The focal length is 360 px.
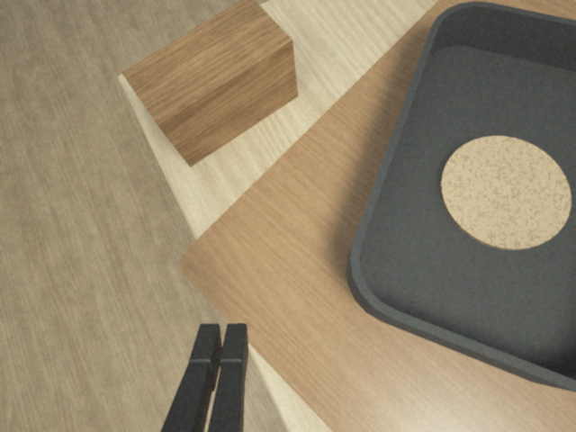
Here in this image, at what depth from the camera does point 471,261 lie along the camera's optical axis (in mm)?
244

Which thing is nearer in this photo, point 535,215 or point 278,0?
point 535,215

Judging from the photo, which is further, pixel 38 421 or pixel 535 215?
pixel 38 421

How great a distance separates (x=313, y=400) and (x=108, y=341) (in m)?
1.119

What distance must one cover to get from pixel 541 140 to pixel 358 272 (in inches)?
7.09

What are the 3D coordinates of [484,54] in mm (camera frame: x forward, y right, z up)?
(295, 161, 132)

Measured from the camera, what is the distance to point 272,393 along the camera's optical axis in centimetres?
23.2

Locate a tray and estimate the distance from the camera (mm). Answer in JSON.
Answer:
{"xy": [412, 226], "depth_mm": 255}

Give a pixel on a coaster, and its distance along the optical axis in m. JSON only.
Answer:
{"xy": [505, 193], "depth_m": 0.253}

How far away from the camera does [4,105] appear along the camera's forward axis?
148.1 cm

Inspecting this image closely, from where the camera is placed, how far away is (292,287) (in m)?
0.252

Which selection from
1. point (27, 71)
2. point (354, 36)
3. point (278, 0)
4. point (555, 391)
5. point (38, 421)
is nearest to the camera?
point (555, 391)

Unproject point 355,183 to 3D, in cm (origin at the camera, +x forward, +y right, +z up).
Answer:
(27.3, 5.1, 2.5)

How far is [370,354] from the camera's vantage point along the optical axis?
0.768 ft

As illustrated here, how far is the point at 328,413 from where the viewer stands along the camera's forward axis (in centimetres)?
22.5

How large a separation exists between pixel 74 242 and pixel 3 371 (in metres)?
0.444

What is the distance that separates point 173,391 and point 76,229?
65.5cm

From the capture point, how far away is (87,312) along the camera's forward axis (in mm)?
1175

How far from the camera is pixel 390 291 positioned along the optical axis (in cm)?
24.2

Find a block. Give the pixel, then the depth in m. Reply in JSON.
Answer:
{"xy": [217, 79], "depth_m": 0.240}
